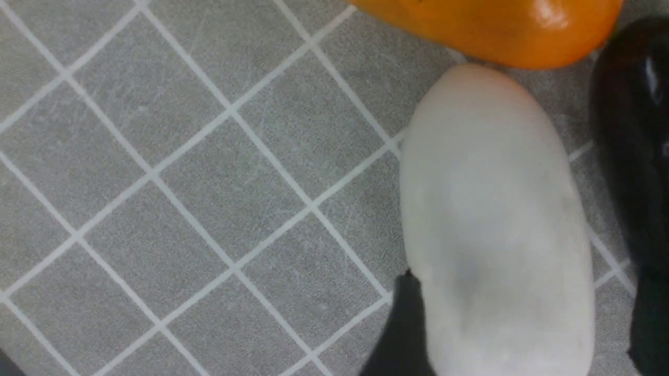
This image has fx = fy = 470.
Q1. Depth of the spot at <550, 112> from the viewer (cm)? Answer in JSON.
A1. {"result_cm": 18}

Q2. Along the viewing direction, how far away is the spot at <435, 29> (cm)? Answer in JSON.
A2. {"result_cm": 15}

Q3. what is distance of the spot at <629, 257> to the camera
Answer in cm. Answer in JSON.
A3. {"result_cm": 18}

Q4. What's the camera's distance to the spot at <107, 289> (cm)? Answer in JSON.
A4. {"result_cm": 19}

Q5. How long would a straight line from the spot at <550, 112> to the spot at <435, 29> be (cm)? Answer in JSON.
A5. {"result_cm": 7}

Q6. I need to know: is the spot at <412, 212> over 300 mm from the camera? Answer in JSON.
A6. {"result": false}

